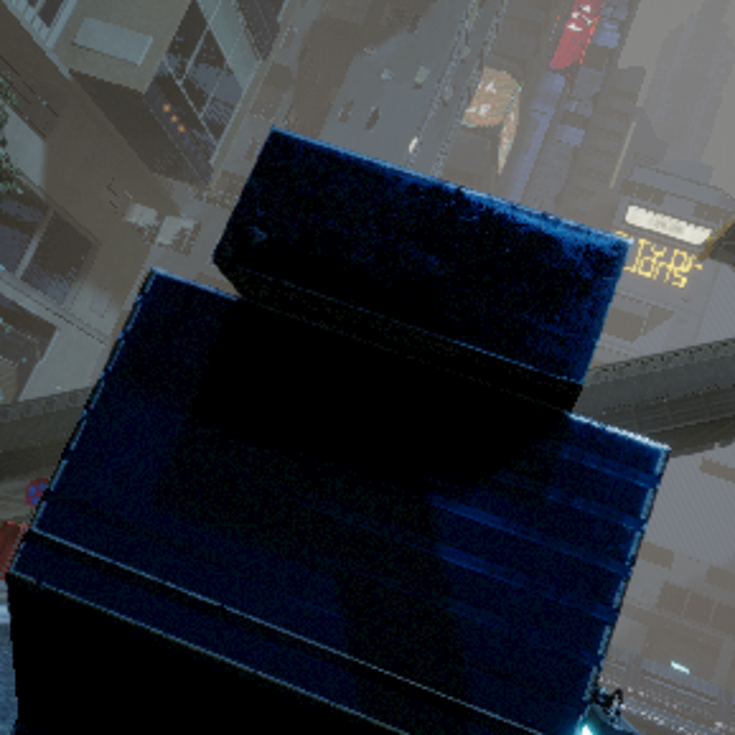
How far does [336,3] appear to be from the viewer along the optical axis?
4431cm

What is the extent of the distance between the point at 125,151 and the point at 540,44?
59.0 meters

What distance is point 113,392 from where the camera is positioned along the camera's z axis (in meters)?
2.63

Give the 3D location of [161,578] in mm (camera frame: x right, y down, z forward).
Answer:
(-596, 627, 2459)

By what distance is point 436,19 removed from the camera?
43.2 m

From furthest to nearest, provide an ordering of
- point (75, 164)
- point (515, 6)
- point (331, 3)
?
point (515, 6) > point (331, 3) > point (75, 164)

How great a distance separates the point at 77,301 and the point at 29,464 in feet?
42.5

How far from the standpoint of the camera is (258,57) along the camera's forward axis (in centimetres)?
2998

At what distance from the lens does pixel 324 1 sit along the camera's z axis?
146ft

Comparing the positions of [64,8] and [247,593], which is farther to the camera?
[64,8]

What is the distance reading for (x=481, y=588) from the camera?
91.1 inches

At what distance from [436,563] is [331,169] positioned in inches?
46.7

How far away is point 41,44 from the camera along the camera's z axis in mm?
23038

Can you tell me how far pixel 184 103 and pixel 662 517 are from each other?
214ft

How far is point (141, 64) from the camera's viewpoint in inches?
940

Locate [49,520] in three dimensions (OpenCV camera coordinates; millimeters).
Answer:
(-947, 465, 2555)

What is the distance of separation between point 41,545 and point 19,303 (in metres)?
26.0

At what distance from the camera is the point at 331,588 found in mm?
2379

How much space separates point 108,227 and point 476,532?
29.2 metres

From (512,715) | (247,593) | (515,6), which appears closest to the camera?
(512,715)

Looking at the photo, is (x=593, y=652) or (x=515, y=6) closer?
(x=593, y=652)

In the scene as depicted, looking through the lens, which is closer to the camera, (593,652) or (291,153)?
(593,652)

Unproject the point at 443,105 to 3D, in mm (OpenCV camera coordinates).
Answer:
(4755, -15565, 48748)
